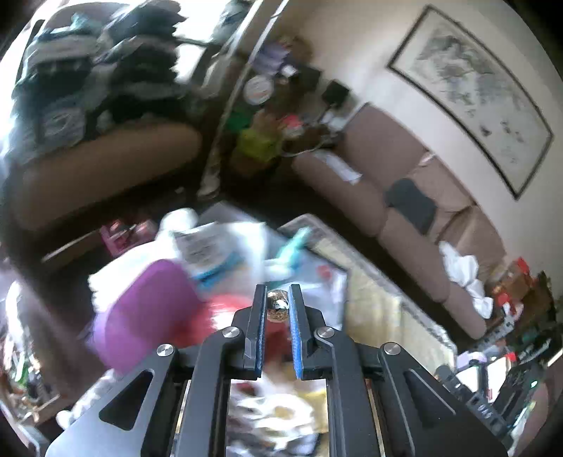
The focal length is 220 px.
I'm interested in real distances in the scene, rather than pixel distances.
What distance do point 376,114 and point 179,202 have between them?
1.54 metres

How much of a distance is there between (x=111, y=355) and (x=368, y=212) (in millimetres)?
1189

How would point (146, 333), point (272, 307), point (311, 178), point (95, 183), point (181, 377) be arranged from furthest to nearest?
point (311, 178) > point (95, 183) > point (146, 333) > point (272, 307) > point (181, 377)

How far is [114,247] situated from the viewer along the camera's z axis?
62.2 centimetres

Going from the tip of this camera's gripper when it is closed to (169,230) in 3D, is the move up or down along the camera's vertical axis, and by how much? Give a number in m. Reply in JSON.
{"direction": "up", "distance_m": 0.038}

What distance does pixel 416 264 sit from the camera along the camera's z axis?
1037 mm

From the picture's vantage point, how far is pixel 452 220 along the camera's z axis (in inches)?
50.83

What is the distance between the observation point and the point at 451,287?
1029 mm

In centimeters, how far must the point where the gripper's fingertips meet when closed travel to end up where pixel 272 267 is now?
22.1

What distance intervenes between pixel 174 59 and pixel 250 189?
0.97 m

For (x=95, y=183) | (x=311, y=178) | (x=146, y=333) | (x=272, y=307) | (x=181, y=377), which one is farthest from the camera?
(x=311, y=178)

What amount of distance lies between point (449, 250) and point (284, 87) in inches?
69.87

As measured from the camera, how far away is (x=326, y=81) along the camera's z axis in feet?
5.02

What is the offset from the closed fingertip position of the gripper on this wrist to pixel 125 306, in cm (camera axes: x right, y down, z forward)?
(-12.8, 2.7, 1.3)

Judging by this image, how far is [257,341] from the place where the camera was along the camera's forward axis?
73 millimetres

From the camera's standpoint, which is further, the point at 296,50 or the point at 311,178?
the point at 296,50

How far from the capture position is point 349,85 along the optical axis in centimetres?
146.8

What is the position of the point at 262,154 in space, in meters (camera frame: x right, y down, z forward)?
(-0.092, -0.503, 1.316)

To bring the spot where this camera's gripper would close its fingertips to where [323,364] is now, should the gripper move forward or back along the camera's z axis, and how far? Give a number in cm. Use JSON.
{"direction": "back", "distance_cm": 6.6}

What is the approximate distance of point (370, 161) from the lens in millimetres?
1448

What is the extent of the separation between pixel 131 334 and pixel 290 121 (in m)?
1.52

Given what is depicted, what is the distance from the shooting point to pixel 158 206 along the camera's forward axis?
2.555ft

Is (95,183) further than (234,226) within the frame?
Yes

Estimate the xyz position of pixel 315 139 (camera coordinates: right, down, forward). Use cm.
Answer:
(22.4, -54.0, 114.9)

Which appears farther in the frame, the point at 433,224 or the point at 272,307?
the point at 433,224

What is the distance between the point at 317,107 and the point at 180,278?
73.14 inches

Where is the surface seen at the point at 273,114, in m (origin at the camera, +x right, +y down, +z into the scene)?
(-0.022, -0.921, 1.498)
